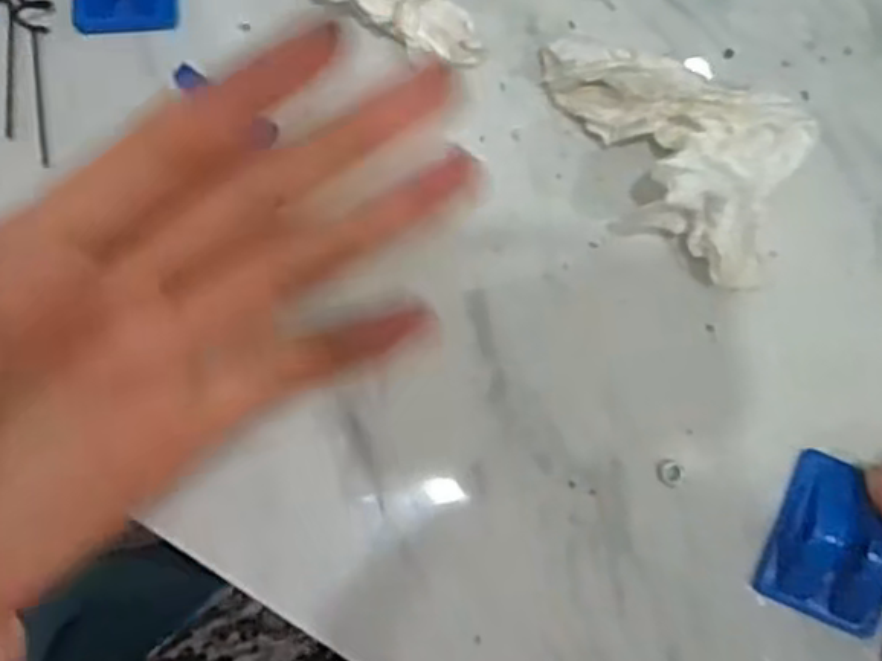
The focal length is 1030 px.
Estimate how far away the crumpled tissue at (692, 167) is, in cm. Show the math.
Opposite edges: (539, 56), (800, 165)
Physical size: about 8.3 cm
Size in the image = sqrt((800 - 539)^2 + (165 - 56)^2) = 283 px
Depth = focal length * physical size / size in the image = 1030 * 8.3 / 283 = 30.2 cm
